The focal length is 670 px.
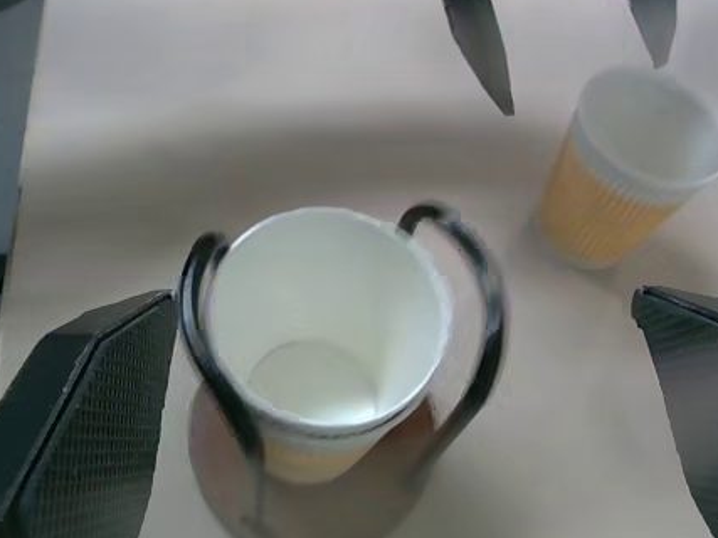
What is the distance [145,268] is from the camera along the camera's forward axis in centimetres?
31.7

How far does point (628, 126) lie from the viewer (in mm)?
333

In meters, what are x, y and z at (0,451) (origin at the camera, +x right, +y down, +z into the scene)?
(-0.033, 0.017, 0.061)

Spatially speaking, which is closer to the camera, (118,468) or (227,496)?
(118,468)

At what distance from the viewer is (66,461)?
0.064 meters

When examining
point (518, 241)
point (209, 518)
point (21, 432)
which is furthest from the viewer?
point (518, 241)

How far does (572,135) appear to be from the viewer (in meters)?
0.318

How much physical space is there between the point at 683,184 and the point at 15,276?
0.302 m

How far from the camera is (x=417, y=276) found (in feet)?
0.677

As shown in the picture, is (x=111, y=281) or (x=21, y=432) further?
(x=111, y=281)

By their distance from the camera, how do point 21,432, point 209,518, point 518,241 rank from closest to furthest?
point 21,432 < point 209,518 < point 518,241

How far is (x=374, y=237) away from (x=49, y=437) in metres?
0.150

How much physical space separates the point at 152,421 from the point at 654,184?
0.262 metres

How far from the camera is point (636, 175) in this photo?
0.295 meters

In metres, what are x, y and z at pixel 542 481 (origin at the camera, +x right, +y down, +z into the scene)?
(0.078, 0.090, 0.287)

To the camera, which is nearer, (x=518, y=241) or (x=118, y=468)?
(x=118, y=468)

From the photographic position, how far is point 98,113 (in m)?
0.363

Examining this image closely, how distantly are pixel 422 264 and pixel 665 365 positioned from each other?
11.1cm

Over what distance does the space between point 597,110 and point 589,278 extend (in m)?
0.086

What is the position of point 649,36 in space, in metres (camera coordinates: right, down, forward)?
(0.124, -0.099, 0.282)

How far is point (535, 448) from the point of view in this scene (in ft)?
0.963

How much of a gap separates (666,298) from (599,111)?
0.253 m

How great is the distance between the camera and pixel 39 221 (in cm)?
32.3
